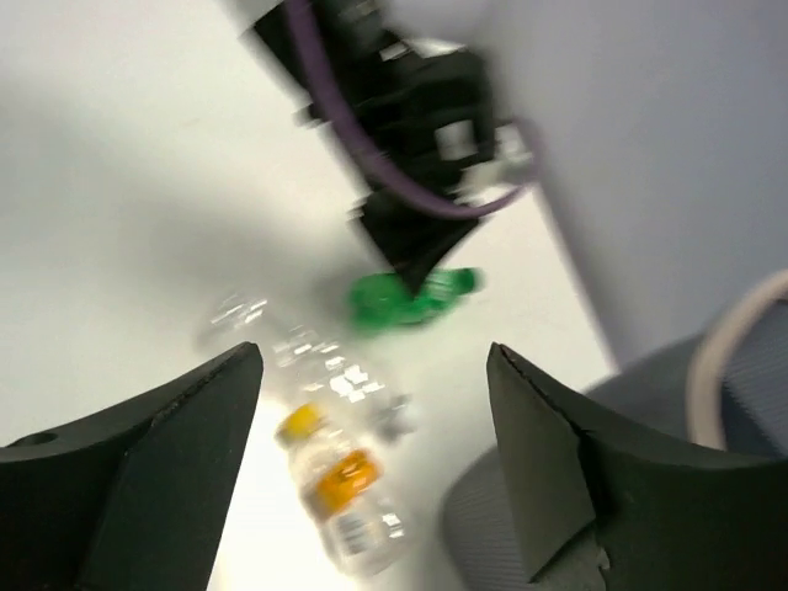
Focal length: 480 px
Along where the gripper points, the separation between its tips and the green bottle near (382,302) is 22.6cm.
